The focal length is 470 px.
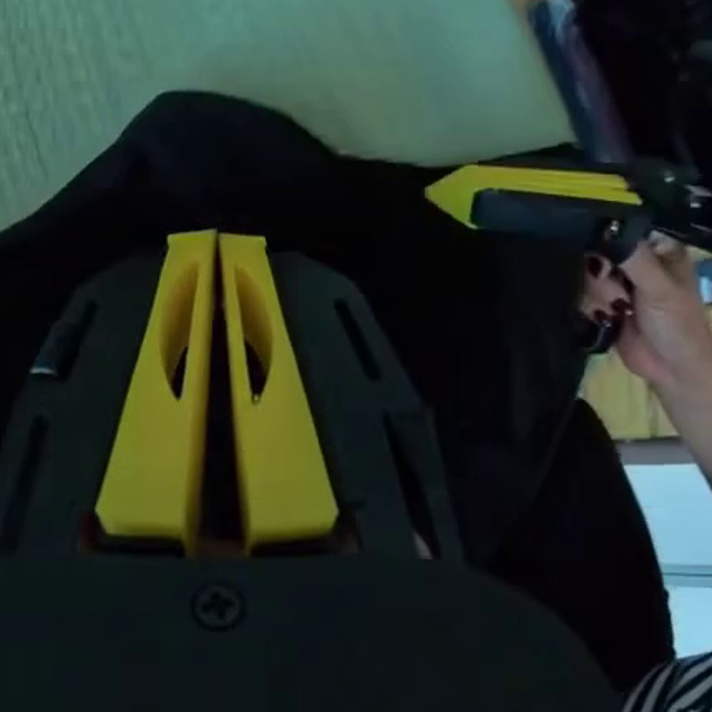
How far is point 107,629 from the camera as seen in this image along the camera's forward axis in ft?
0.15

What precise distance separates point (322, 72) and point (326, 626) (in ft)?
1.45

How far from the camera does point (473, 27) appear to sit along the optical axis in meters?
0.66

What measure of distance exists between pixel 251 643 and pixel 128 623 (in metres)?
0.01

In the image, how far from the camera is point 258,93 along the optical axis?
0.33 m

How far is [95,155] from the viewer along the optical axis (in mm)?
237

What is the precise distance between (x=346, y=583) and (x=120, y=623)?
0.093ft

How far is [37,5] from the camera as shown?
198mm

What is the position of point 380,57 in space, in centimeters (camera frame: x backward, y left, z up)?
(-45.5, -4.5, 32.3)

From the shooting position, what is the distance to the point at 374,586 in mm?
60

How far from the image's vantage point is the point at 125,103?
0.25 metres

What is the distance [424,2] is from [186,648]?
2.434 feet

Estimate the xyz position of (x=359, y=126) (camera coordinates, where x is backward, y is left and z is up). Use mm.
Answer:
(-413, -11, 214)

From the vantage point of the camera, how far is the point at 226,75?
308 millimetres

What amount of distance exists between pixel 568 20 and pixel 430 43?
0.56 m

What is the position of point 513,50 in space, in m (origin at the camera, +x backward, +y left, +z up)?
(-0.779, -0.345, 0.559)

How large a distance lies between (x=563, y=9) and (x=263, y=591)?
46.23 inches

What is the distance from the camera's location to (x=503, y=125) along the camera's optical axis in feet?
2.17
